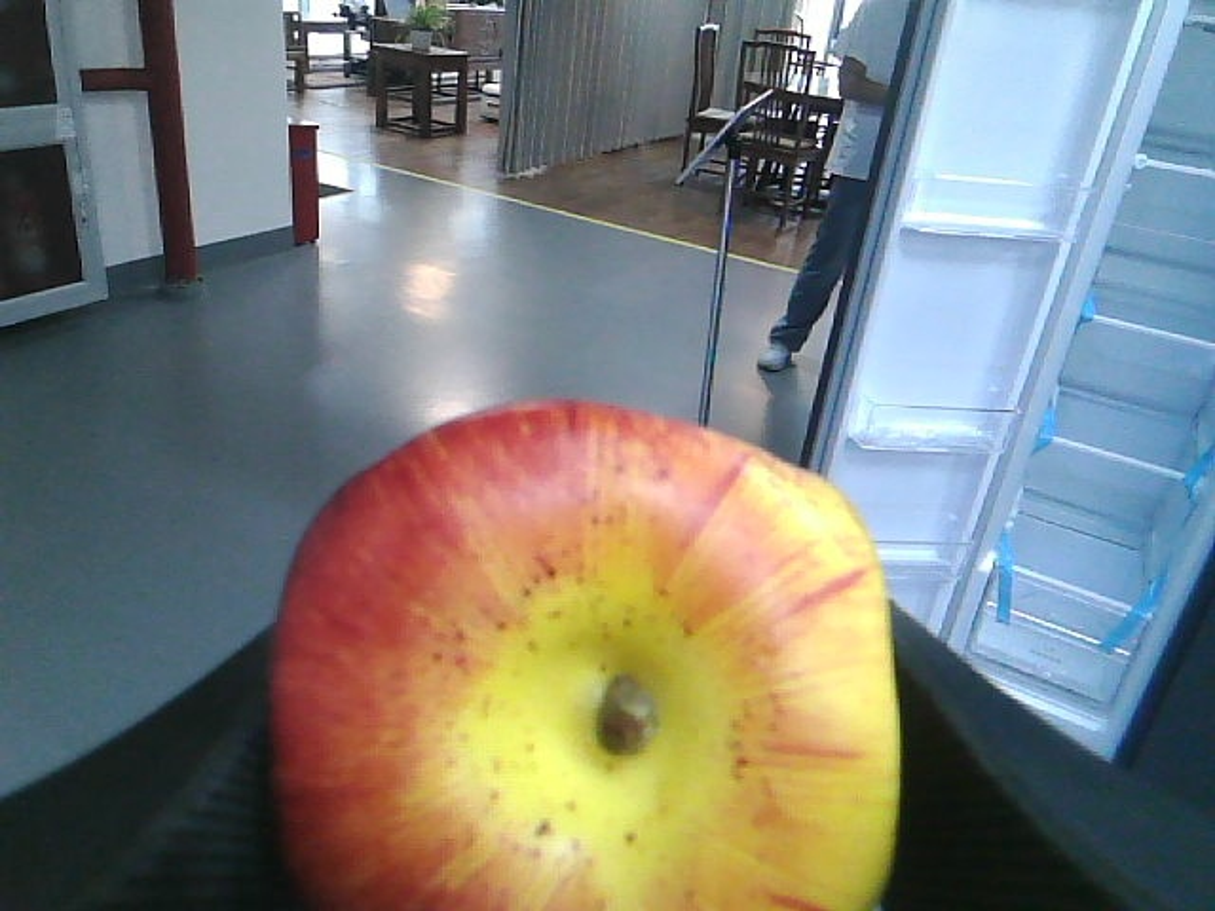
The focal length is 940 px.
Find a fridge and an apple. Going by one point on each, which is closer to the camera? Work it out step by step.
Fridge: at (1014, 416), depth: about 166.5 cm
Apple: at (583, 672), depth: about 9.0 cm
Compare the depths: 9.0 < 166.5
Answer: apple
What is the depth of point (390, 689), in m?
0.086
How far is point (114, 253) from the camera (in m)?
3.537
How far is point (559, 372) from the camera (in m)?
3.479
